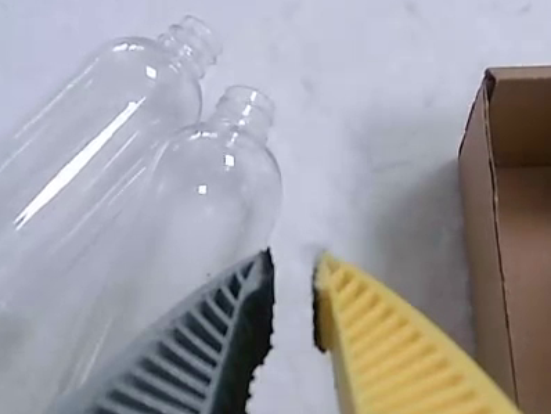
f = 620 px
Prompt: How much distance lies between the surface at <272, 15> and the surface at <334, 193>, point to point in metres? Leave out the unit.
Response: 0.088

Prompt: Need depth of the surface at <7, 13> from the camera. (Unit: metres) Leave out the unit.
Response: 0.285

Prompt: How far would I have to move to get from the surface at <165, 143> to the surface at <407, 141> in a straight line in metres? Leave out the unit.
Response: 0.093

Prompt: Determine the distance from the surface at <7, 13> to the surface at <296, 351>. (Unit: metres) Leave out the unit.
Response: 0.200

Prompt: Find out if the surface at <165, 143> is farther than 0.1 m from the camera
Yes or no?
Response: Yes.

